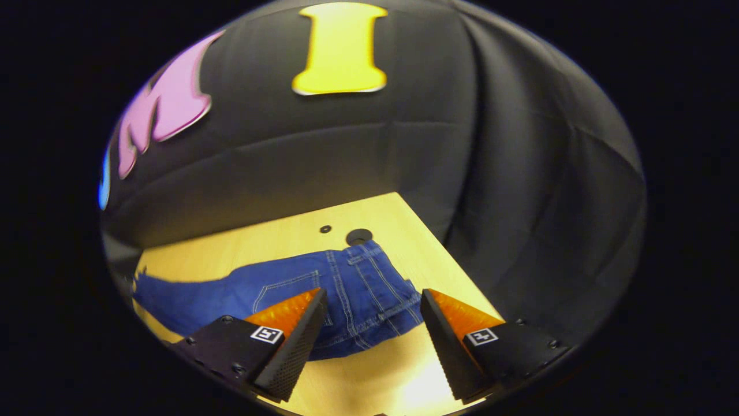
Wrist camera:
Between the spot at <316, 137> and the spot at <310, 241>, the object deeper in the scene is the spot at <310, 241>.
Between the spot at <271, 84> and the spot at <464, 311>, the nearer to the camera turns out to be the spot at <464, 311>.
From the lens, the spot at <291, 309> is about 10.0 centimeters away.
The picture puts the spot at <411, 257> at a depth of 30.6 centimeters.
